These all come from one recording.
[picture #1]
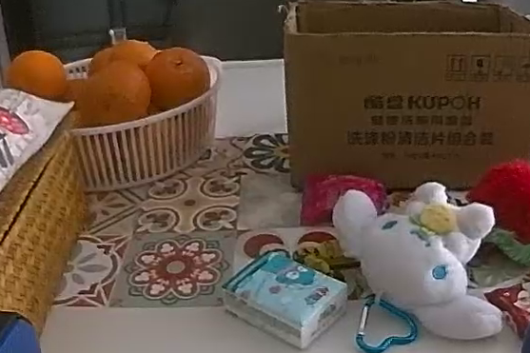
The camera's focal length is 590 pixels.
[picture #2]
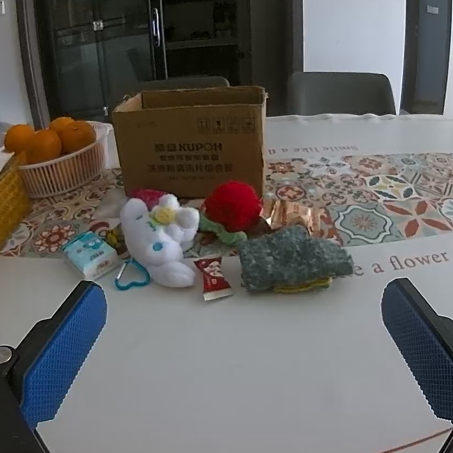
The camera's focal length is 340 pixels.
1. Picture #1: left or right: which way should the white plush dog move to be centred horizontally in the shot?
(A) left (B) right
(A)
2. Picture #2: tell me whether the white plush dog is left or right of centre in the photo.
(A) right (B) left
(B)
